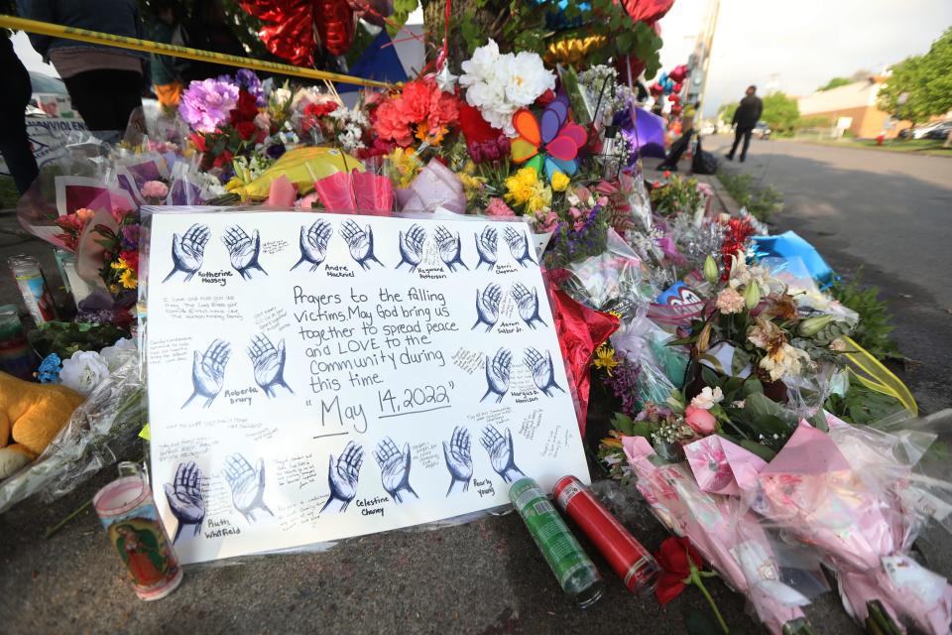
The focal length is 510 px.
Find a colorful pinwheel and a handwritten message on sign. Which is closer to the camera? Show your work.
Colorful pinwheel: pixel (548, 139), depth: about 129.5 cm
Handwritten message on sign: pixel (346, 374), depth: about 85.0 cm
Depths: 85.0 < 129.5
Closer to the camera: handwritten message on sign
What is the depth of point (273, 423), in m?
0.797
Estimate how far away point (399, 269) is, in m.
0.953
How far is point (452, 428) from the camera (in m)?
0.871
